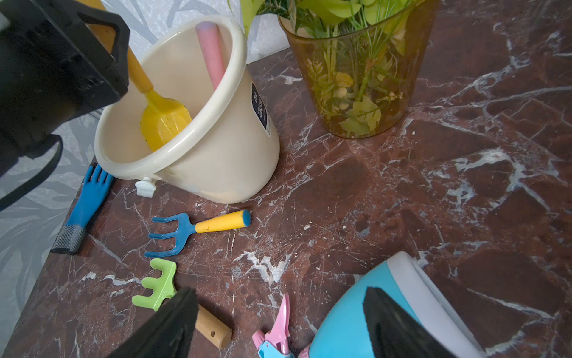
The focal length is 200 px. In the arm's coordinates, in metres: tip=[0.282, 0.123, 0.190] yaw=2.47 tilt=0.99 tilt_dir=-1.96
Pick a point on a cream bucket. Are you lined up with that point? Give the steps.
Cream bucket: at (229, 148)
Spot straight below the gripper: (339, 292)
Error right in the picture ≈ -0.089 m
Error up in the picture ≈ 0.139 m
Picture right, in the arm's axes = (cos(yaw), sin(yaw)) = (cos(2.47), sin(2.47)) = (-0.783, 0.622)
Picture up, in the arm's axes = (-sin(yaw), cos(yaw)) = (-0.622, -0.783)
Move = error right × picture right + error up × picture up = -0.089 × (-0.783, 0.622) + 0.139 × (-0.622, -0.783) = (-0.017, -0.164) m
Goal = tip + move = (0.282, 0.123) + (-0.017, -0.164) = (0.265, -0.041) m
Length of the move = √((-0.017)² + (-0.164)²) = 0.165 m
Lined up (within 0.02 m)? 0.165 ≥ 0.02, so no
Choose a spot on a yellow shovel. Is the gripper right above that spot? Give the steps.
Yellow shovel: at (163, 121)
Spot straight below the gripper: (339, 292)
Error right in the picture ≈ -0.172 m
Error up in the picture ≈ 0.180 m
Picture right, in the arm's axes = (cos(yaw), sin(yaw)) = (cos(2.47), sin(2.47)) = (-0.783, 0.622)
Picture up, in the arm's axes = (-sin(yaw), cos(yaw)) = (-0.622, -0.783)
Move = error right × picture right + error up × picture up = -0.172 × (-0.783, 0.622) + 0.180 × (-0.622, -0.783) = (0.023, -0.248) m
Goal = tip + move = (0.282, 0.123) + (0.023, -0.248) = (0.305, -0.125) m
Length of the move = √(0.023² + (-0.248)²) = 0.249 m
Lined up (within 0.02 m)? 0.249 ≥ 0.02, so no
